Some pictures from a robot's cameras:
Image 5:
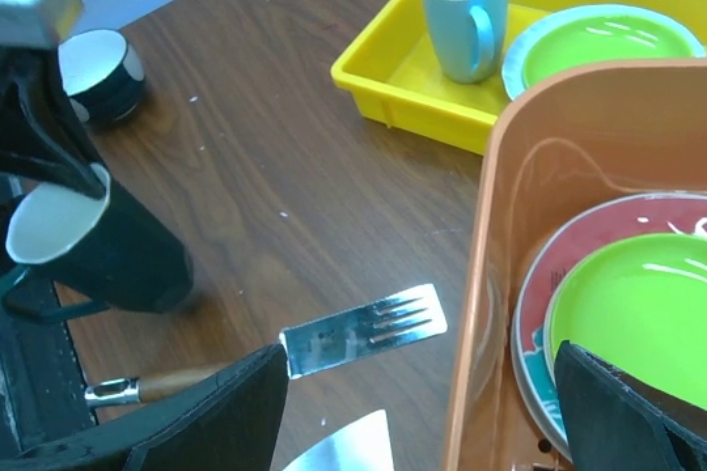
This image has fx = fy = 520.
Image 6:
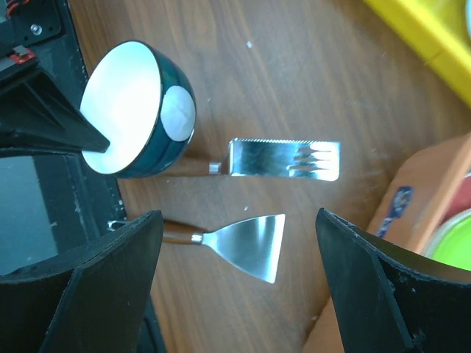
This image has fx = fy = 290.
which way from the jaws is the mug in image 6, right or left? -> left
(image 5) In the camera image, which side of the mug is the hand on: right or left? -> left
